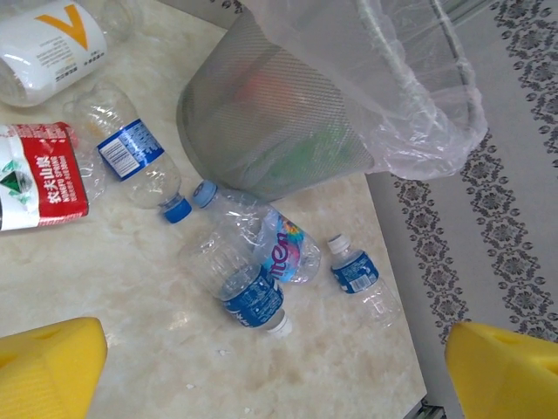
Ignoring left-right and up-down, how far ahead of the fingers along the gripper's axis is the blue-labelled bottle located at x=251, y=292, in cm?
23.0
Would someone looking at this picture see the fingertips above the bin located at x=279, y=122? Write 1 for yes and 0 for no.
0
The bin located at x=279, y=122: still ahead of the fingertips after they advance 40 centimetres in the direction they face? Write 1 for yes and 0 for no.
0
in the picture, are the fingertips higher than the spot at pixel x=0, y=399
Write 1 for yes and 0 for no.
1
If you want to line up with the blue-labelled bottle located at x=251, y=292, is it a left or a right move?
left
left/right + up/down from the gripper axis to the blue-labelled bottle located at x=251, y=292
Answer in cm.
2.6 to the left, 17.2 down
